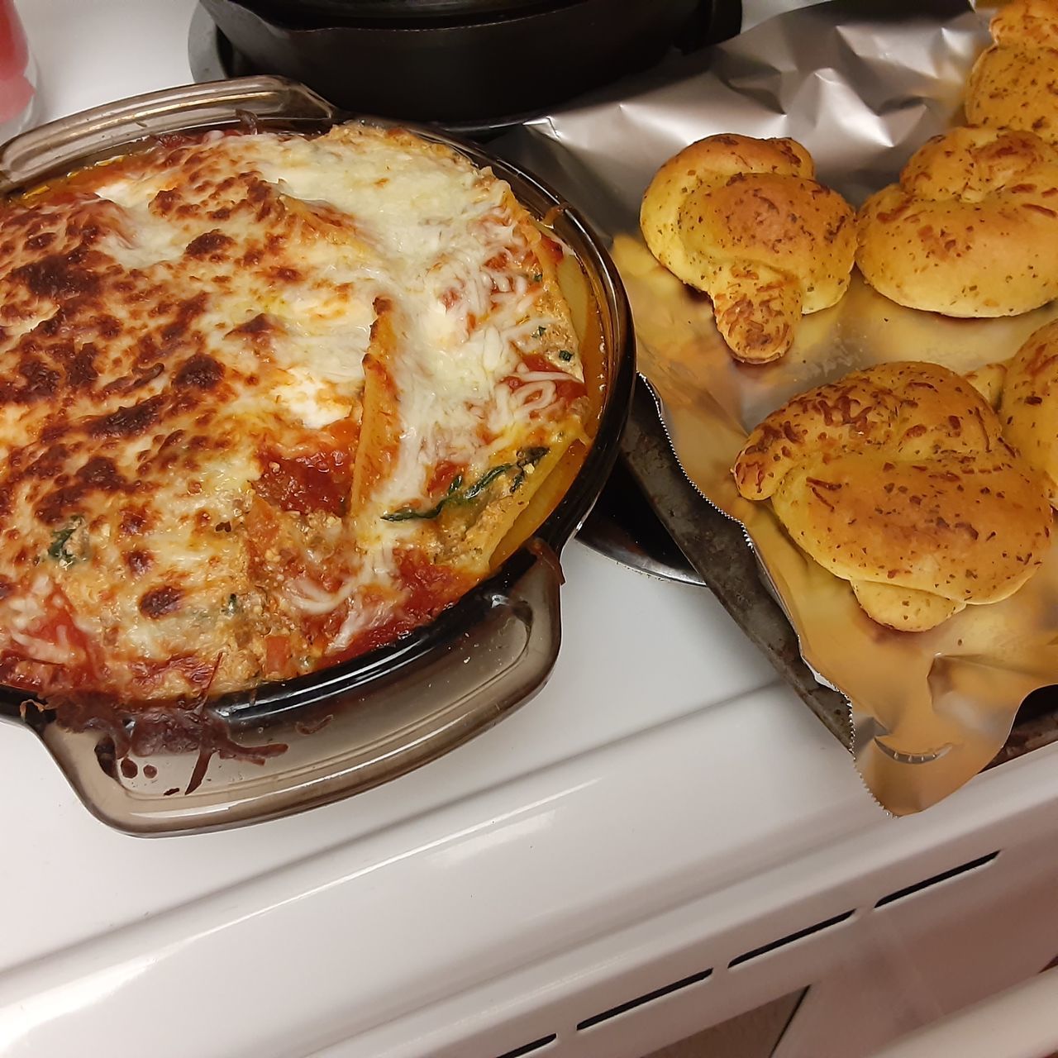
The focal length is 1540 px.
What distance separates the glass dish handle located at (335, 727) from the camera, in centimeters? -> 43.4 cm.
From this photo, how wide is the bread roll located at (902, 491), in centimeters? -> 10.4 cm.
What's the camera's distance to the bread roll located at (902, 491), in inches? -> 20.4 in.
